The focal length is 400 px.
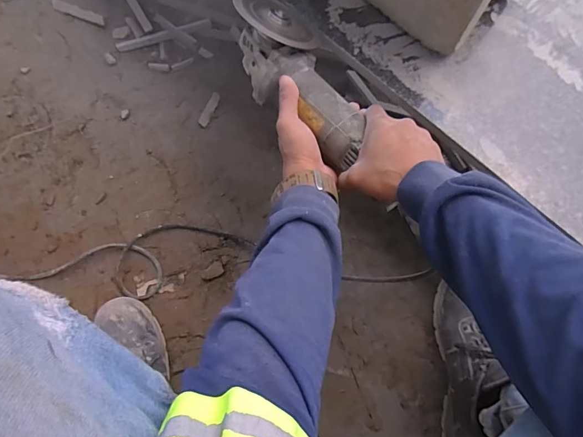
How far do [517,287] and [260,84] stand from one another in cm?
33.1

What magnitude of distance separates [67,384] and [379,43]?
46.0 cm

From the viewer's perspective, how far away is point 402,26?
1.573ft

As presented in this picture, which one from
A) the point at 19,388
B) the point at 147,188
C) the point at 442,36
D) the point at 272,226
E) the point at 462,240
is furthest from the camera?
the point at 147,188

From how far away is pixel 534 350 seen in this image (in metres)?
0.26

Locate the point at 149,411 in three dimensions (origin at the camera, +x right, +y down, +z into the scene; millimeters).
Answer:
(-92, 125, 255)

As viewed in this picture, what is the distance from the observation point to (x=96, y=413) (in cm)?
20.3

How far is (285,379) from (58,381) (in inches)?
5.51

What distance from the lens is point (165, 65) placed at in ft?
2.48

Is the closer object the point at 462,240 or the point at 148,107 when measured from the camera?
the point at 462,240

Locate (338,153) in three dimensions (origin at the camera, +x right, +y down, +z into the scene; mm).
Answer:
(50, -70, 439)

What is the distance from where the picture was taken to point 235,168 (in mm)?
713

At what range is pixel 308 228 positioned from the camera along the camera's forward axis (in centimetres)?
35.6

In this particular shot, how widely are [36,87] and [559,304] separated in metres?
0.86

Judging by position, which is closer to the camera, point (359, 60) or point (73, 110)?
point (359, 60)

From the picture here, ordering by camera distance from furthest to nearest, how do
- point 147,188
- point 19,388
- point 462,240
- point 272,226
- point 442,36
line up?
point 147,188, point 442,36, point 272,226, point 462,240, point 19,388

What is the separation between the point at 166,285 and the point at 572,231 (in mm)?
569

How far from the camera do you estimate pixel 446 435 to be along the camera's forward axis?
580 millimetres

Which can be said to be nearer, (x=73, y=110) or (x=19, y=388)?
(x=19, y=388)

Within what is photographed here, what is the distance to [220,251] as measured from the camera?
681 millimetres

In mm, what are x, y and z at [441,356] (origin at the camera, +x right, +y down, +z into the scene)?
(235, 217, 630)

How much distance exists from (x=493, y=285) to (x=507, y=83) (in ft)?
0.97

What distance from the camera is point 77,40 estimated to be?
76.1 cm
